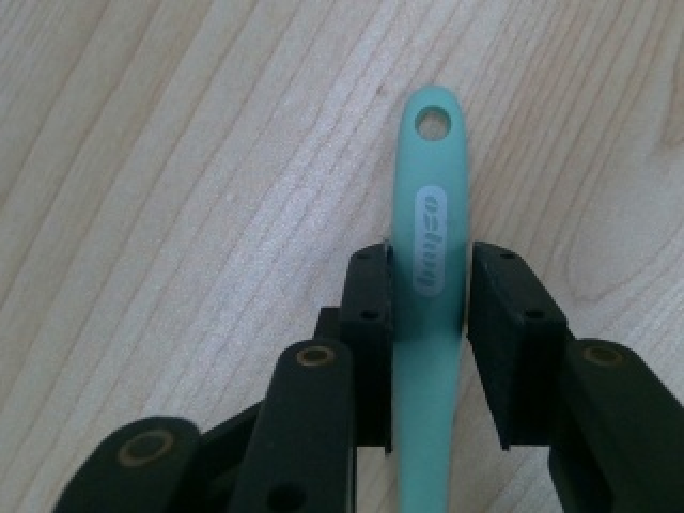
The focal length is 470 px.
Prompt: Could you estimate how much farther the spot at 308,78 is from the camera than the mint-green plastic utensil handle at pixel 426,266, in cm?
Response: That's about 2.1 cm.

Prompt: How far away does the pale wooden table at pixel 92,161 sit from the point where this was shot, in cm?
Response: 11.8 cm from the camera.

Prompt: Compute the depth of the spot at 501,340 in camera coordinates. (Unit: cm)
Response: 7.6 cm, roughly.

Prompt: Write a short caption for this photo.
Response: Gripper around a mint-green handle

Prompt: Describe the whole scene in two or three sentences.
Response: A black, jointed gripper reaches in from the bottom of the view, with a finger on each side of a slim mint-green handle. The handle has a hole near its rounded top end and a pale label with lettering on it. Beneath everything is a light surface with a visible wood grain.

